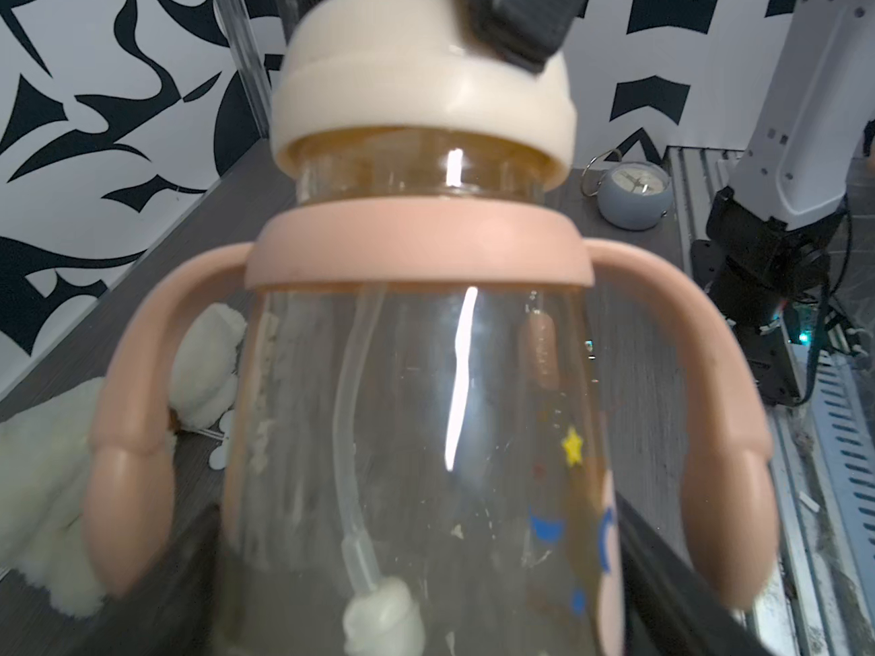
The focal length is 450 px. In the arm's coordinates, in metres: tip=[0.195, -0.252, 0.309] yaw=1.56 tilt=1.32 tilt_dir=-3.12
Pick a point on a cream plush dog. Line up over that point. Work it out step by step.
Cream plush dog: pixel (3, 482)
Where the gripper would land: below the image
Error right in the image ≈ -0.298 m
Error up in the image ≈ 0.100 m
Image right, in the arm's axes = (cos(yaw), sin(yaw)) = (cos(1.56), sin(1.56)) = (0.011, 1.000)
Image up, in the arm's axes = (-sin(yaw), cos(yaw)) = (-1.000, 0.011)
Move = error right × image right + error up × image up = -0.298 × (0.011, 1.000) + 0.100 × (-1.000, 0.011) = (-0.103, -0.297) m
New position = tip + move = (0.195, -0.252) + (-0.103, -0.297) = (0.092, -0.549) m
Distance to move = √((-0.103)² + (-0.297)²) = 0.314 m
Lined up to begin with (within 0.02 m)? 0.314 ≥ 0.02, so no
